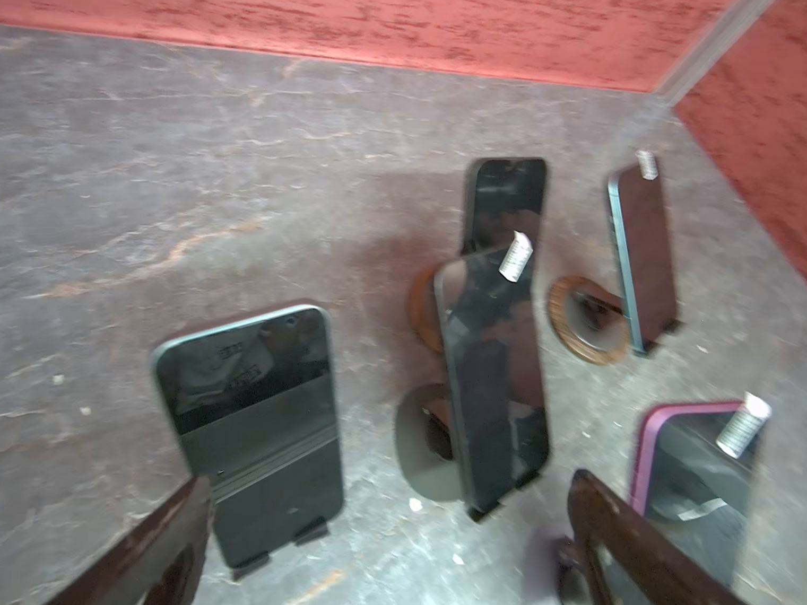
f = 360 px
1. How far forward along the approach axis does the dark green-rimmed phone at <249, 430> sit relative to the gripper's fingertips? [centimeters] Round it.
about 6 centimeters
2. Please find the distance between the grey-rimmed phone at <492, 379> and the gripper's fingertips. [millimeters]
about 135 millimeters
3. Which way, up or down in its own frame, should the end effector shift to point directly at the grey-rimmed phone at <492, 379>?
down
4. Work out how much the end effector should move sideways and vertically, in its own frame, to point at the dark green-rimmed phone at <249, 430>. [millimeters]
left by 64 millimeters; down by 42 millimeters
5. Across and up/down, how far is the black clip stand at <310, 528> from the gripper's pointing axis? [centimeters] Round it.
left by 5 centimeters; down by 13 centimeters
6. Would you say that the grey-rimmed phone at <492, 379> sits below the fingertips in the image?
no
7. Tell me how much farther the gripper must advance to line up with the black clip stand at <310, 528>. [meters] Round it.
about 0.07 meters
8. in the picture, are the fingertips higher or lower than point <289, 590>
higher
